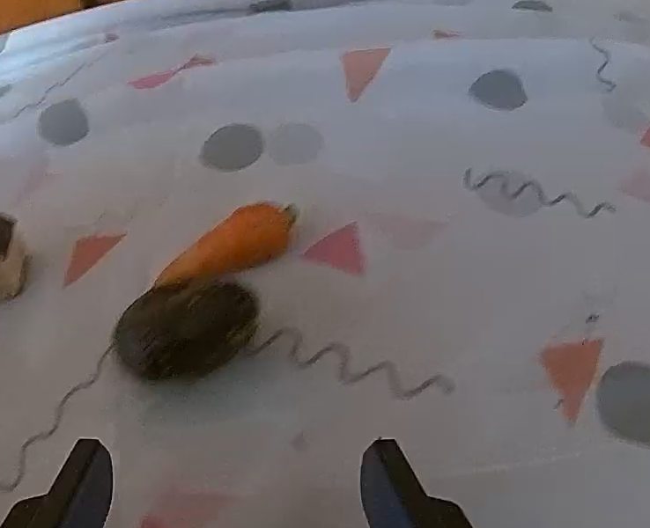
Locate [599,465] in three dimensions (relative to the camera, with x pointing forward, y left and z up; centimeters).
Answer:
(13.6, -8.2, -5.6)

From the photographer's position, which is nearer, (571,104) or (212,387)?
(212,387)

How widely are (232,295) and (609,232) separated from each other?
0.152 metres

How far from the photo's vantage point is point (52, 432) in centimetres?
15.3

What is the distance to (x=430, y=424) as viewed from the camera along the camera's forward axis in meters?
0.151

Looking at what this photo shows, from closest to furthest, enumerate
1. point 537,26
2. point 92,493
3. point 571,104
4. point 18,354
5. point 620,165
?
1. point 92,493
2. point 18,354
3. point 620,165
4. point 571,104
5. point 537,26

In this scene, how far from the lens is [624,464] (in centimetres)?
13.5

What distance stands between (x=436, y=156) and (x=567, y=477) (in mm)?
149

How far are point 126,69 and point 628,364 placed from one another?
0.319 meters

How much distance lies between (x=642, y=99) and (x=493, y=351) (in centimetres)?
19.3

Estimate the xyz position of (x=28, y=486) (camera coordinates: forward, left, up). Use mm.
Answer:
(138, 90, -68)

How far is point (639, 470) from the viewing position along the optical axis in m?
0.133

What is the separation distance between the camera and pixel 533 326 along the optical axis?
17.3 centimetres

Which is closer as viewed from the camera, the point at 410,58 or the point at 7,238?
the point at 7,238

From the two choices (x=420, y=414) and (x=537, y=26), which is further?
(x=537, y=26)

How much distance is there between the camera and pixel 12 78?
35.3 cm

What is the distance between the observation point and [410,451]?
0.478ft

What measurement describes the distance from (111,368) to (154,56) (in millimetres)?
232

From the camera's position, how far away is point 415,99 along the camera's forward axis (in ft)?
0.858

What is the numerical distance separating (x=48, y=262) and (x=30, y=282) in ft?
0.039

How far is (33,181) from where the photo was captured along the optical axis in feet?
0.809

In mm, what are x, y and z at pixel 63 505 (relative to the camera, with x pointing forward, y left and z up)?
(79, 44, -42)

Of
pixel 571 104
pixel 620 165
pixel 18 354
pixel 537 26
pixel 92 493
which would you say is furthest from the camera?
pixel 537 26
